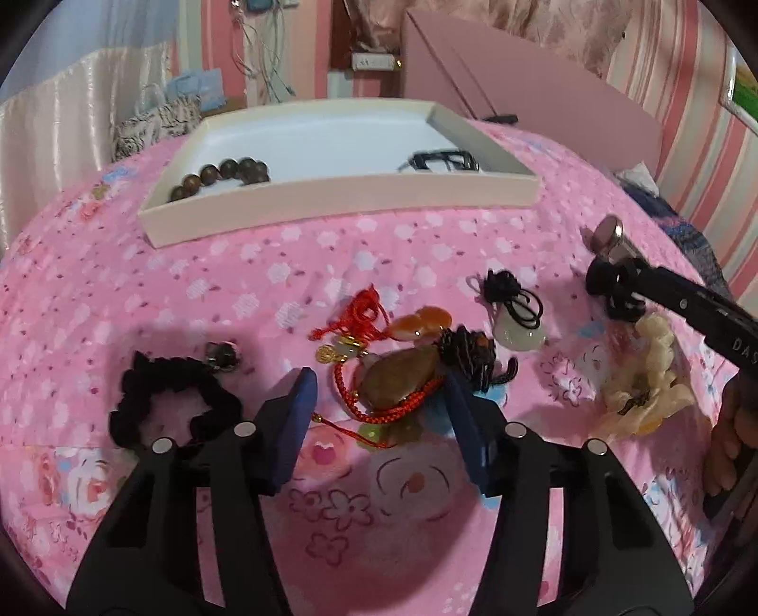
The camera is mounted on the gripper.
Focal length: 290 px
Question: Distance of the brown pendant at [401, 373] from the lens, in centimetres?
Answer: 11.8

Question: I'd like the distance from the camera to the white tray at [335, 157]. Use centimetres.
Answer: 26.4

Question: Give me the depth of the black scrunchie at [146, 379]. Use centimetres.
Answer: 9.8

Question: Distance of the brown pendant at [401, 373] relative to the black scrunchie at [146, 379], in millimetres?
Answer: 117

